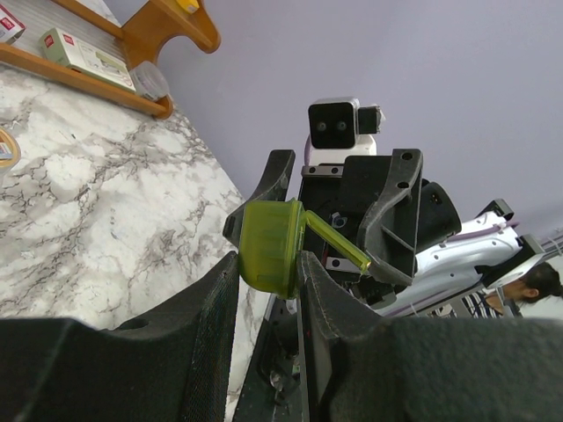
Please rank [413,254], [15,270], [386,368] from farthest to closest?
[15,270]
[413,254]
[386,368]

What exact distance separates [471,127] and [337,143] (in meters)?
0.544

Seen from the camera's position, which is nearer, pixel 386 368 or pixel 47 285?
pixel 386 368

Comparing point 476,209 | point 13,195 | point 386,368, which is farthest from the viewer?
point 476,209

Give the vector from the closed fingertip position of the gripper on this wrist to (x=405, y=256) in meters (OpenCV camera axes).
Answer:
(0.086, 0.008, 0.077)

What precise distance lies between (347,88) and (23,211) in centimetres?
60.4

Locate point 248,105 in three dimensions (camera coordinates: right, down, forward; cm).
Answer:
(-7.8, -23.9, 74.4)

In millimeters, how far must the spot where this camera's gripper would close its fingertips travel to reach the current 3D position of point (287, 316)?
506

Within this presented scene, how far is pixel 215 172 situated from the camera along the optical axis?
0.712m

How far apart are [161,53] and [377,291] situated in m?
0.667

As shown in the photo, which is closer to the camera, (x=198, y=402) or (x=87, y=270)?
(x=198, y=402)

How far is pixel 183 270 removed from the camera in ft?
1.513

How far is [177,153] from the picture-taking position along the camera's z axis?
614 mm

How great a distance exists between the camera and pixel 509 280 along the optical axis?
0.491 metres

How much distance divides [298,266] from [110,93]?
0.474 metres

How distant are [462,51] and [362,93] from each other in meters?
0.202

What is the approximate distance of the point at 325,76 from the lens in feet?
2.323

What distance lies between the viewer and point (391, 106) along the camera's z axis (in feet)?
2.345

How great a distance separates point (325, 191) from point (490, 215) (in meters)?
0.294

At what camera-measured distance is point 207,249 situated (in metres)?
0.538

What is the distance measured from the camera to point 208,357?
0.255 feet

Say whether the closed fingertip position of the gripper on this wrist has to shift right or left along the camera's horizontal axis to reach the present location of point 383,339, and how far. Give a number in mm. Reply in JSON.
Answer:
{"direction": "right", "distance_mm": 17}

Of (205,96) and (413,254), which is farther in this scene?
(205,96)

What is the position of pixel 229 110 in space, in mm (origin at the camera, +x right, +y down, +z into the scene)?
(-121, -230, 752)

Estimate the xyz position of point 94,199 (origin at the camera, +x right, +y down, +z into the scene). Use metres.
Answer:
(-0.216, -0.019, 0.389)

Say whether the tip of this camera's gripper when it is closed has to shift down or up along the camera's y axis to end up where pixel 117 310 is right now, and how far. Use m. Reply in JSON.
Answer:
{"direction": "down", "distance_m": 0.076}

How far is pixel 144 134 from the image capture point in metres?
0.551
